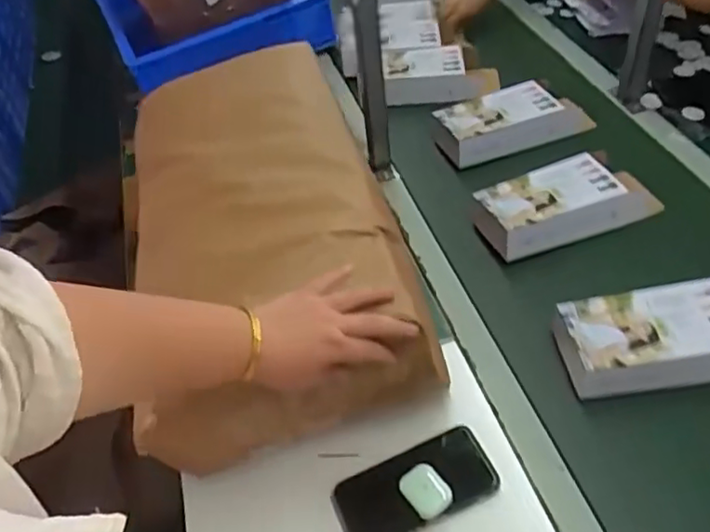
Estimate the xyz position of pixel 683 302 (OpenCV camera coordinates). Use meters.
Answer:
(0.363, 0.041, 0.676)

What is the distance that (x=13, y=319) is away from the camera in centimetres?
36.8

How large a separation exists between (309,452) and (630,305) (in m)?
0.389

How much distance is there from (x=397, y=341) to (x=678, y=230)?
451mm

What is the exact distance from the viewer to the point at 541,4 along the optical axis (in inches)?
50.35

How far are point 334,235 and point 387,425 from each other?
216mm

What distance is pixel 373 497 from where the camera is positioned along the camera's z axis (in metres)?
0.629

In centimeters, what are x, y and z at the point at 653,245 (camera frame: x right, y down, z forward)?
(38.2, -2.7, 78.4)

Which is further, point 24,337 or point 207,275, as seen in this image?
point 207,275

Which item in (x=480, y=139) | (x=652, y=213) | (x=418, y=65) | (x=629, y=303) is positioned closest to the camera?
(x=629, y=303)

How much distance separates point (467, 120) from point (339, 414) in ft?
1.622

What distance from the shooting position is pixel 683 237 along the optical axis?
0.779 metres

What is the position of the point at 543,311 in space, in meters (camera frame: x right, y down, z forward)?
(0.239, 0.057, 0.779)

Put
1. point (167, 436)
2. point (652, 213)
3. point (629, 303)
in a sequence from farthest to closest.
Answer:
point (652, 213) > point (629, 303) > point (167, 436)

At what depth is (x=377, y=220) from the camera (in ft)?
2.209

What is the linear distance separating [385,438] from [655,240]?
433 mm

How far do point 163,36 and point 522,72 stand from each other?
60.1 cm

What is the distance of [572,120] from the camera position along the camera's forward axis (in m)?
0.944

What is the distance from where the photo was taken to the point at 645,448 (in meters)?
0.711

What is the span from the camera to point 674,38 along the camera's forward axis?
3.629 feet

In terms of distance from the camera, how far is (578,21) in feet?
3.946

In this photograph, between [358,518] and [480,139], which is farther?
[480,139]

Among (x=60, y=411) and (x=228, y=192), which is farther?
(x=228, y=192)
